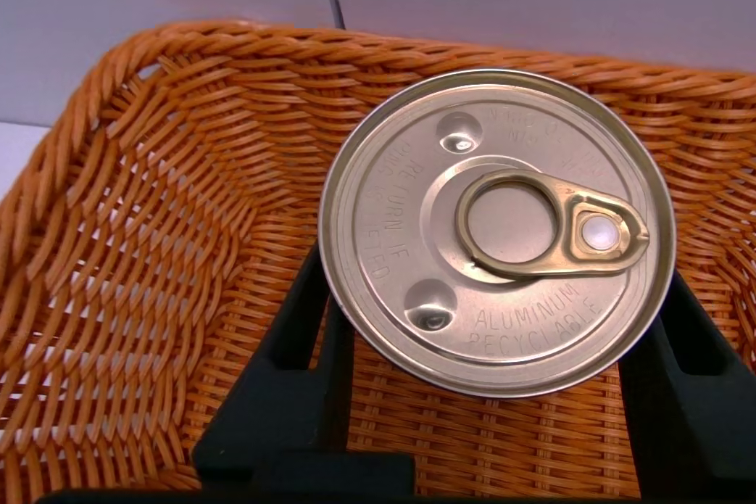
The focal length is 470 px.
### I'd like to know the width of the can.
Approx. 7.0 cm.

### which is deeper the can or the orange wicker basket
The orange wicker basket.

